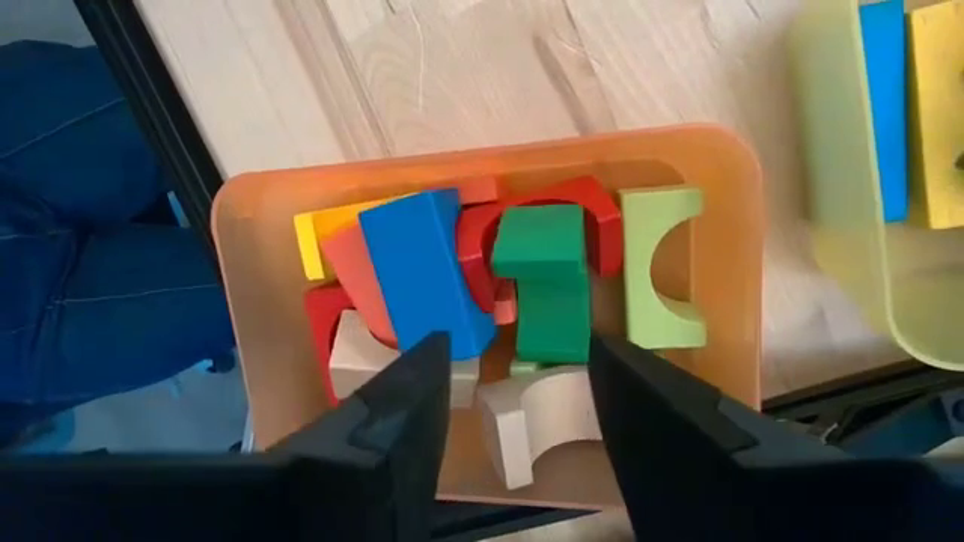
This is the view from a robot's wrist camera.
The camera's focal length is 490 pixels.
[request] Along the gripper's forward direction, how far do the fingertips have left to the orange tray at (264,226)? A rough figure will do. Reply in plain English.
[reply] For the fingertips to be even with the orange tray at (264,226), the arm must advance 9 cm.
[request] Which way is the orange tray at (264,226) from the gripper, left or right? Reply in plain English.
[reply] To line up with the orange tray at (264,226), the gripper must shift left.
